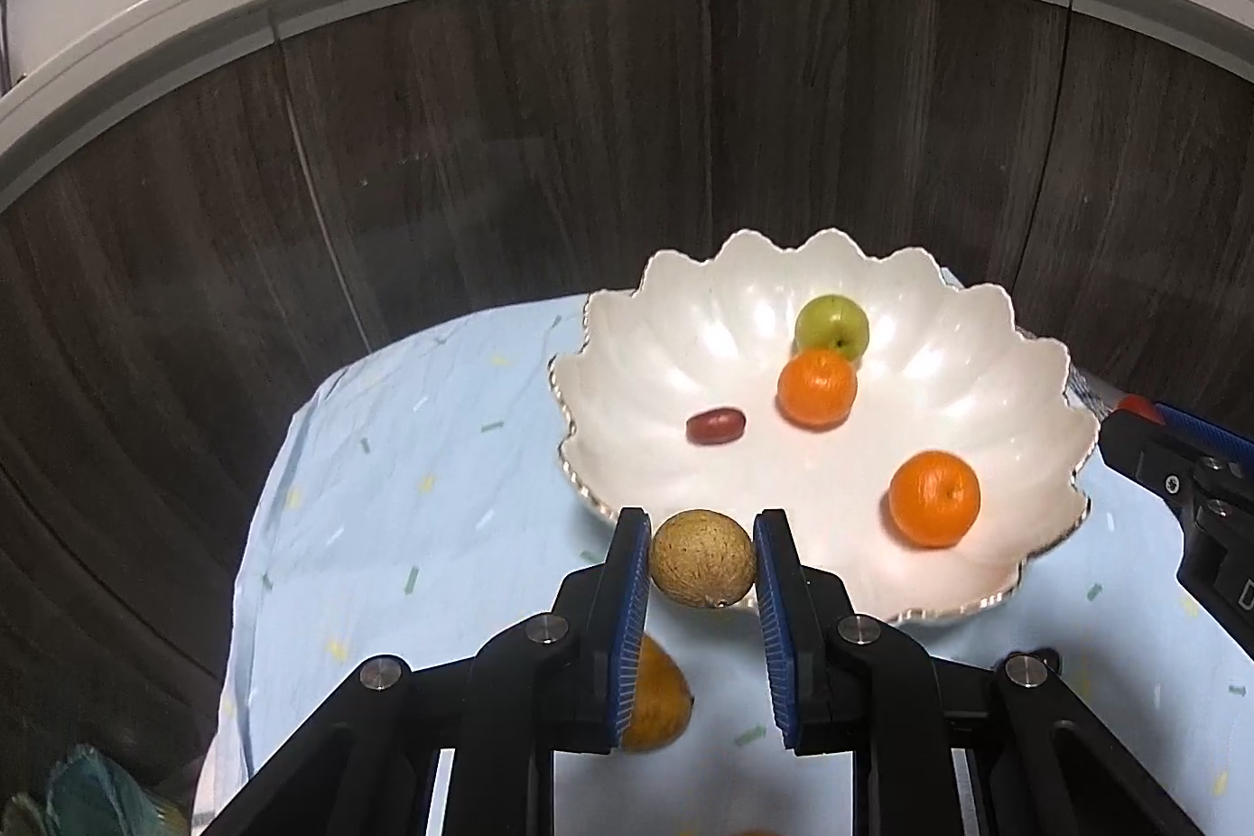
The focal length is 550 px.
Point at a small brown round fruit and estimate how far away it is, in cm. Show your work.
Location: (700, 559)
Opposite edges: (702, 509), (702, 607)
Size in the image = 607 − 509 = 98 px
Actual size ≈ 2.1 cm
Distance = focal length × actual size ÷ size in the image = 550 × 2.1 ÷ 98 = 11.8 cm
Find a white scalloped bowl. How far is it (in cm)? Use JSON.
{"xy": [951, 376], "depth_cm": 33.2}
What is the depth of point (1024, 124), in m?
0.360
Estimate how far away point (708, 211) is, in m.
0.684
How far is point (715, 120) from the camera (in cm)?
60.2
